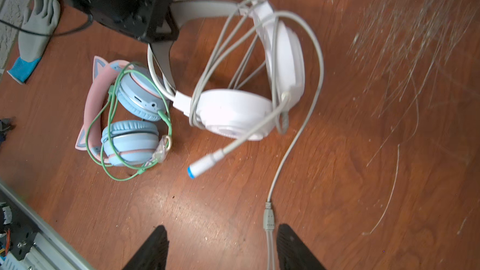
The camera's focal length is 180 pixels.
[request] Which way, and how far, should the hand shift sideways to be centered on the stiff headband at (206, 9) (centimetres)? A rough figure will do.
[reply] 2 to the left
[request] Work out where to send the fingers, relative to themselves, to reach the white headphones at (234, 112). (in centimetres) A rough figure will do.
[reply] 1 to the right, 2 up and 11 forward
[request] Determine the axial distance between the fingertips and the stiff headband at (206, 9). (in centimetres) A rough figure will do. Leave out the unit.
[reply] 23
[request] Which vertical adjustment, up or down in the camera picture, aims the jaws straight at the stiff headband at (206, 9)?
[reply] up
